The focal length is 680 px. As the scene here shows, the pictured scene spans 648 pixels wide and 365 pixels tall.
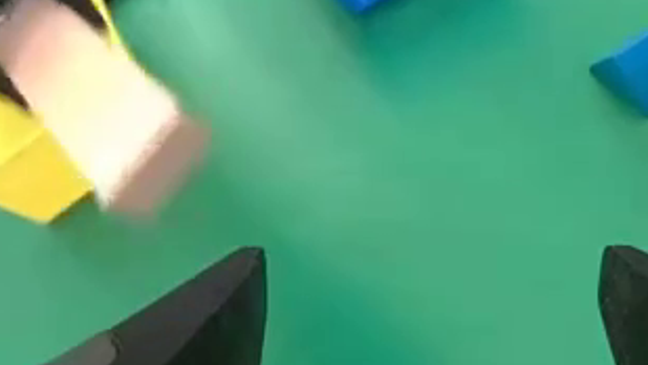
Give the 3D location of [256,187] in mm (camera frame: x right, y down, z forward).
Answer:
(-34, 2, 353)

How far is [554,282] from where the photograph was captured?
245mm

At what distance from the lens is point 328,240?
309mm

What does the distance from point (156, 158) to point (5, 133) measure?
0.311 m

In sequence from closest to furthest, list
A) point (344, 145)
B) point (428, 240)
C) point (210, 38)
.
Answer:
point (428, 240), point (344, 145), point (210, 38)

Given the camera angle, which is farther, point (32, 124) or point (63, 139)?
point (32, 124)

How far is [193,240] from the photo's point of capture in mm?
351

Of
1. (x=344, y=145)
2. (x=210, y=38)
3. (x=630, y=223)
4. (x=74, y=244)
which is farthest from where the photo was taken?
(x=210, y=38)

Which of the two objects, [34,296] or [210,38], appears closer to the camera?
[34,296]

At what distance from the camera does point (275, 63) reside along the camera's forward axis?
0.412 metres

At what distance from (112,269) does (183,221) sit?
4.6 centimetres

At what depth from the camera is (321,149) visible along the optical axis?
1.139 ft

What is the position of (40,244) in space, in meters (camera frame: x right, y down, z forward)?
(-0.166, 0.036, 0.410)

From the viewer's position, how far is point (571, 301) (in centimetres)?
23.8

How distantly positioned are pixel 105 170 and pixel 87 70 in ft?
0.147

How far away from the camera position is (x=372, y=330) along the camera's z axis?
0.887ft

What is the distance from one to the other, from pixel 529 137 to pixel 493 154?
0.017 metres

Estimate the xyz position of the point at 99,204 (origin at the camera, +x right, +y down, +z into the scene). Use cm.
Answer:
(-13.1, 1.3, 40.7)

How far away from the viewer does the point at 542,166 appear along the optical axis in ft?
0.911

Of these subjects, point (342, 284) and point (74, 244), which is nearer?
point (342, 284)

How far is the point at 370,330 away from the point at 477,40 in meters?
0.161

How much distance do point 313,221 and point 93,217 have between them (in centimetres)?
15.3

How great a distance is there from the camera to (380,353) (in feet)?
0.860
